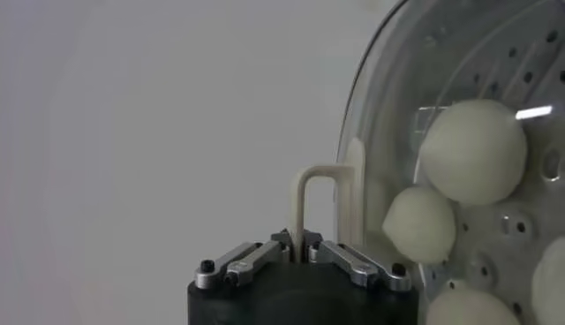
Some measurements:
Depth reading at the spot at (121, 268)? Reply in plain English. Roughly 48.6 centimeters from the viewpoint.
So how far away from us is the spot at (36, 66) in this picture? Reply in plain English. I'd estimate 44.7 centimeters.
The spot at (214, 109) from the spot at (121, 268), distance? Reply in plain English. Around 31.0 centimeters, point to point.
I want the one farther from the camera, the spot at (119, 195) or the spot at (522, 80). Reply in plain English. The spot at (119, 195) is the more distant one.
